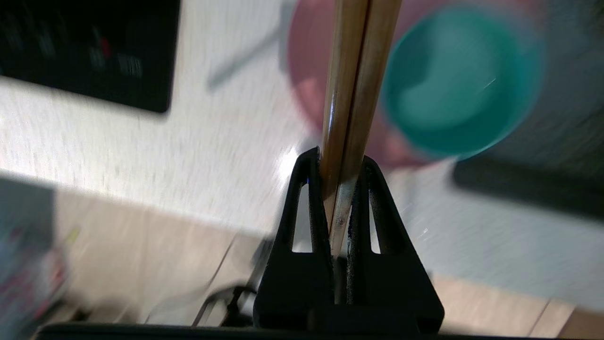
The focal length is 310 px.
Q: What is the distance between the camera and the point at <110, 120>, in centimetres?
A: Around 30.0 centimetres.
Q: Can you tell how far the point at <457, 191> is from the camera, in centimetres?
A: Estimated at 30.9 centimetres.
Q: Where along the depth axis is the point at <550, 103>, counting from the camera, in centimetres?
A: The camera is 28.1 centimetres from the point at <550, 103>.
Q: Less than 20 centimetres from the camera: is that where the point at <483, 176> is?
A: no
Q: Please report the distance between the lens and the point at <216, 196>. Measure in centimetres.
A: Estimated at 32.3 centimetres.
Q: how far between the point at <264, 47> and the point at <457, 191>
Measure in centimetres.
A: Best guess: 23.4 centimetres.
